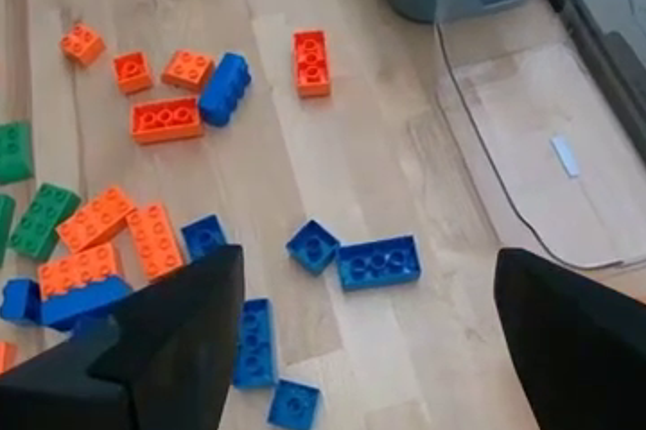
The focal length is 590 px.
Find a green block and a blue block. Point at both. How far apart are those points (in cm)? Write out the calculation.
Green block: pixel (54, 205), depth: about 50.8 cm
Blue block: pixel (377, 262), depth: about 47.4 cm
Difference across the image: about 28.2 cm
Depth difference = 50.8 - 47.4 = 3.4 cm
Distance = sqrt(difference across the image^2 + depth difference^2) = sqrt(28.2^2 + 3.4^2) = 28.4 cm
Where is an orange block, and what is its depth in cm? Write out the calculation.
Pixel: (165, 119)
Edge pixels: (132, 125), (197, 115)
Size in pixels = sqrt((197 - 132)^2 + (125 - 115)^2) = 66 px
True size: about 6.2 cm
Depth = focal length * true size / size in pixels = 590 * 6.2 / 66 = 55.4 cm
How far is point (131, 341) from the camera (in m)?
0.07
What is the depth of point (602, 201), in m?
0.50
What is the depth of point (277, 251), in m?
0.50
